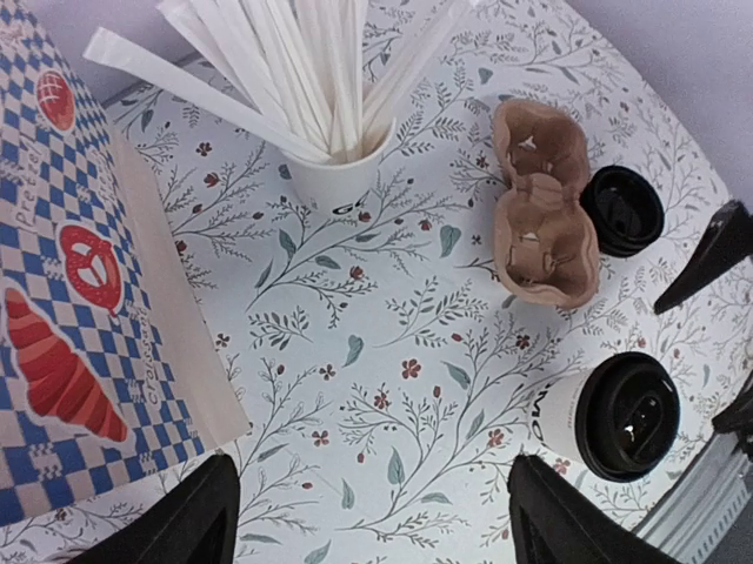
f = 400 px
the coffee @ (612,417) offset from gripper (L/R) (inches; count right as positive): 6
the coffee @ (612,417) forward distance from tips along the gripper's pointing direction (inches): 3
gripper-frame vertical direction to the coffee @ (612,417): down
